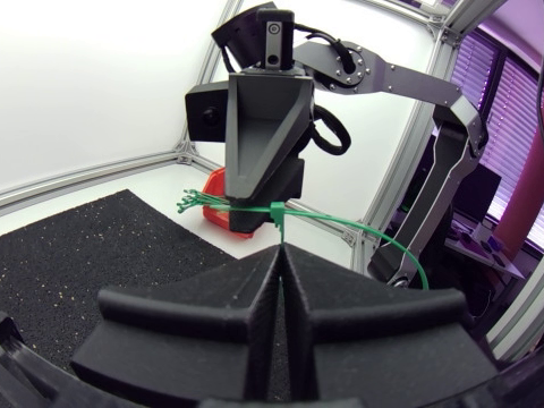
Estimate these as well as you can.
[request] Calculate the distance from the spot at pixel (186, 181) to the spot at pixel (235, 254). Measure in centimeters. A rough figure will do.
[reply] 35 centimetres
[request] Please tell me the depth of the spot at pixel (156, 152) as seen from the camera. Measure in centimeters. A rough figure will do.
[reply] I'd say 82 centimetres.
[request] how far away is the spot at pixel (235, 254) from the camera in this shot
Measure in centimeters. A rough figure will do.
[reply] The depth is 56 centimetres.
[request] How far is the spot at pixel (381, 111) from me, looking through this camera? Measure in centimeters. A rough figure will do.
[reply] 70 centimetres from the camera.
[request] Which of these two is further from the camera: the spot at pixel (339, 113), the spot at pixel (130, 18)?
[reply] I think the spot at pixel (339, 113).
[request] Tell me if the spot at pixel (186, 181) is nearer to the camera than 61 centimetres. (yes/no)
[reply] no
[request] Tell me the distance from the camera to the spot at pixel (178, 28). Measure in centimeters. A rough figure will do.
[reply] Looks like 61 centimetres.
[request] How far apart, point to point, are the spot at pixel (178, 28) and the spot at pixel (381, 111)? Measure in centimeters. A rough figure will do.
[reply] Approximately 68 centimetres.
